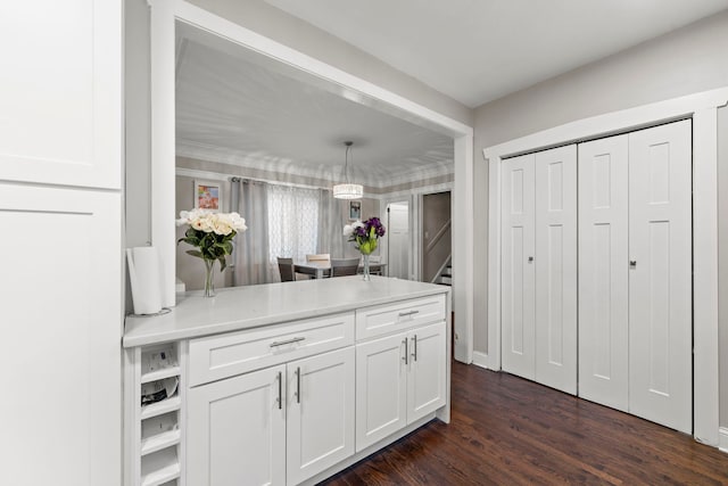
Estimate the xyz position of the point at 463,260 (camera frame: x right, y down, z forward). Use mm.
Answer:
(1007, 173, 3139)

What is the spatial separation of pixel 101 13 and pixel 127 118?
0.49 m

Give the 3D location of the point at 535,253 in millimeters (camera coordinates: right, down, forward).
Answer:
(1489, 89, 2697)

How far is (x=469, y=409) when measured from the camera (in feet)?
7.39

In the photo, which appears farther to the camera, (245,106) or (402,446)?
(245,106)

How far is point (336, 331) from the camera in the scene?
58.6 inches

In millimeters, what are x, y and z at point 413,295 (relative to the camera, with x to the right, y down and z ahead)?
(289, 306, 1811)

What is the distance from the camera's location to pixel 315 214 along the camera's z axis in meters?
5.98

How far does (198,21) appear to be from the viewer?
153 centimetres

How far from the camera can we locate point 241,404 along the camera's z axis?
1210 millimetres

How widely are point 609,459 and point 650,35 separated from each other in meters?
2.64

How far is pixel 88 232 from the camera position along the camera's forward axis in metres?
0.93

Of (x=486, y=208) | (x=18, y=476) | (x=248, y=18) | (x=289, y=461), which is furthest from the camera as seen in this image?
(x=486, y=208)

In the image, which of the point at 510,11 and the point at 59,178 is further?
the point at 510,11

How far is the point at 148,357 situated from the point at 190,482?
46 centimetres

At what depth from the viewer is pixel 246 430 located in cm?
122

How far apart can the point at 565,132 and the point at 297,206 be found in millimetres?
4340

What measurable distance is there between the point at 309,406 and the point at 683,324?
2359mm

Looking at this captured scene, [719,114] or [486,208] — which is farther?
[486,208]

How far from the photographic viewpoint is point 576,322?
8.07 ft

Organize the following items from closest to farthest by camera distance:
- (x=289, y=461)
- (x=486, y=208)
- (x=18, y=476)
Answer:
(x=18, y=476), (x=289, y=461), (x=486, y=208)

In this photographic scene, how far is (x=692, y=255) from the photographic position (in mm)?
1941

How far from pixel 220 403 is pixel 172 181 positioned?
101cm
